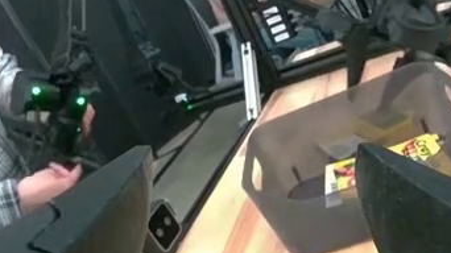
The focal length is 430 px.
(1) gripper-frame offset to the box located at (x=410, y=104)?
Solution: 180 mm to the right, 102 mm down and 307 mm forward
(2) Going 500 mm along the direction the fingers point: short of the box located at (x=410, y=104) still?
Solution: no
